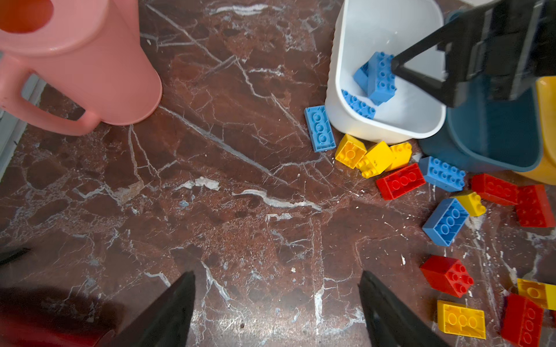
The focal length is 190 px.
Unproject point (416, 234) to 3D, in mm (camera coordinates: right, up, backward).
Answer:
(216, -89, -298)

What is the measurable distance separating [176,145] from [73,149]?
11.8 centimetres

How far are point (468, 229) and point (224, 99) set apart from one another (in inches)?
17.12

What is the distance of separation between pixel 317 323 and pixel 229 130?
265mm

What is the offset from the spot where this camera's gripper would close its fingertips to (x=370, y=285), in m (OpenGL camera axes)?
(0.041, 0.005, 0.011)

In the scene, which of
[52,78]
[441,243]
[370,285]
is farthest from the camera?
[441,243]

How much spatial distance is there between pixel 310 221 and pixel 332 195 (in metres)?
0.05

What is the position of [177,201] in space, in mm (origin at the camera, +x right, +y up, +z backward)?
(-125, -34, -247)

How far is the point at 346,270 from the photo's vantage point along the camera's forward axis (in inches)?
10.50

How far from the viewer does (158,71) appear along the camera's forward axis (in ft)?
0.91

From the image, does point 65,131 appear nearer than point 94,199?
Yes

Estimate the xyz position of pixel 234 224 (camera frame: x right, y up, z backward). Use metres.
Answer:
(-0.054, -0.063, -0.253)

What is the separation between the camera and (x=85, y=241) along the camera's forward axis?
0.728 ft

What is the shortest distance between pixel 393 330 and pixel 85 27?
0.26 m

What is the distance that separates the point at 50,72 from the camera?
160 millimetres

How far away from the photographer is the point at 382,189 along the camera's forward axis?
289mm

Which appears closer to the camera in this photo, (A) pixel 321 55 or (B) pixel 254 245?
(B) pixel 254 245

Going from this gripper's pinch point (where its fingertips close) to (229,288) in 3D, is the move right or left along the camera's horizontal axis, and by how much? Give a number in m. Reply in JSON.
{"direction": "left", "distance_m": 0.057}

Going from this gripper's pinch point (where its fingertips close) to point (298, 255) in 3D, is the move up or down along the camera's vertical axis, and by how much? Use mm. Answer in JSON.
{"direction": "down", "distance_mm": 53}

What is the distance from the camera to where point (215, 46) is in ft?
0.98

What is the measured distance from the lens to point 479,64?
0.494 feet

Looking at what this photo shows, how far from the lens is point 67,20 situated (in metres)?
0.15

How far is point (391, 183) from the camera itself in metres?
0.28

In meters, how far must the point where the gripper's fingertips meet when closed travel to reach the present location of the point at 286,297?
0.18

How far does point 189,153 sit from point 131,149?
0.07 metres

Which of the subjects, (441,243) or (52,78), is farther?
(441,243)

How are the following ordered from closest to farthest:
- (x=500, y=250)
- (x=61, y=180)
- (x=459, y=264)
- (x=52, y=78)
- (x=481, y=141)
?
(x=52, y=78), (x=61, y=180), (x=459, y=264), (x=500, y=250), (x=481, y=141)
